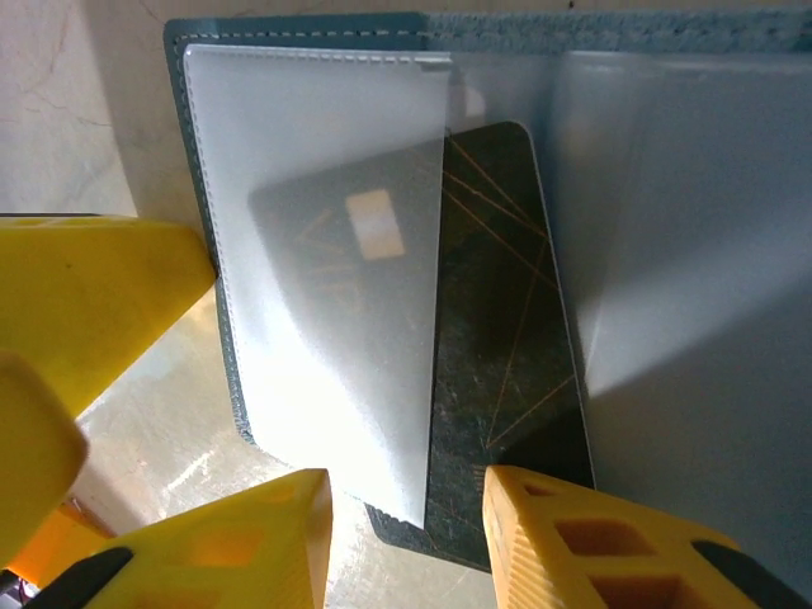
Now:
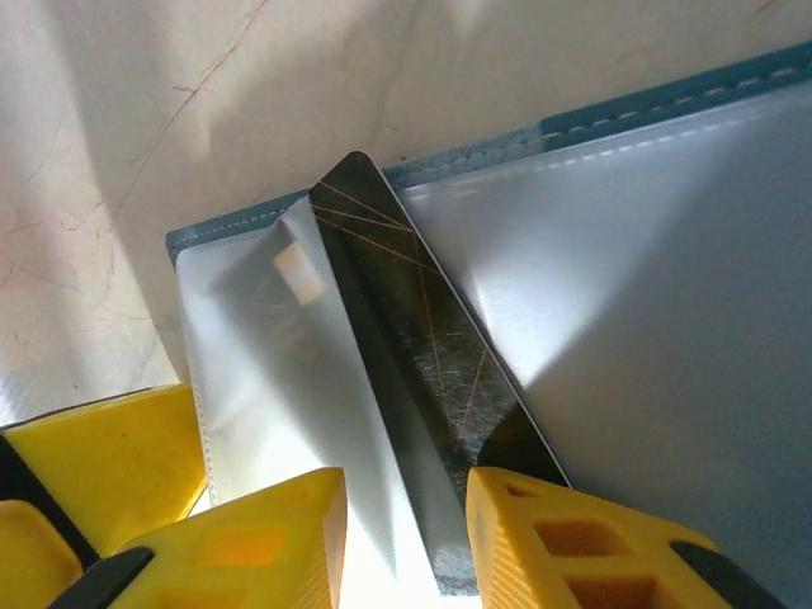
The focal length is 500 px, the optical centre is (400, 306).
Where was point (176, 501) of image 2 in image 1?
[125, 354]
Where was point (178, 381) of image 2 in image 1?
[137, 213]
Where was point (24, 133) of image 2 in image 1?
out of view
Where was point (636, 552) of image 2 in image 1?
on the gripper
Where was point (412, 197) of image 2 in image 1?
[573, 61]
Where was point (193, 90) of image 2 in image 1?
out of view
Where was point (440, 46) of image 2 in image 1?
out of view
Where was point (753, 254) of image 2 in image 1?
out of view
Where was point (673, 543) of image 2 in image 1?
on the gripper
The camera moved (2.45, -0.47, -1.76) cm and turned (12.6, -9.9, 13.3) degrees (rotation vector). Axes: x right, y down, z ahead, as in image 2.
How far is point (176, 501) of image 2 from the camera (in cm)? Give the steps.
In image 1: (125, 354)
Lens distortion: small
Without the rotation = (125, 354) rotated by (-12.6, 9.9, -13.3) degrees = (246, 513)
Disparity in x = 246 − 176 = 70 px
Pixels from centre = 246 − 400 = -154 px
Depth = (focal length × move right − pixels from centre × move ahead) / disparity = (500 × 2.45 − (-154) × (-1.76)) / 70 = (1225 − 271.04) / 70 = 953.96 / 70 = 13.6 cm
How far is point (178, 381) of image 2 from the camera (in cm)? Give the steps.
In image 1: (137, 213)
Lens distortion: small
Without the rotation = (137, 213) rotated by (-12.6, 9.9, -13.3) degrees = (239, 374)
Disparity in x = 239 − 178 = 61 px
Pixels from centre = 239 − 400 = -161 px
Depth = (focal length × move right − pixels from centre × move ahead) / disparity = (500 × 2.45 − (-161) × (-1.76)) / 61 = (1225 − 283.36) / 61 = 941.64 / 61 = 15.4 cm
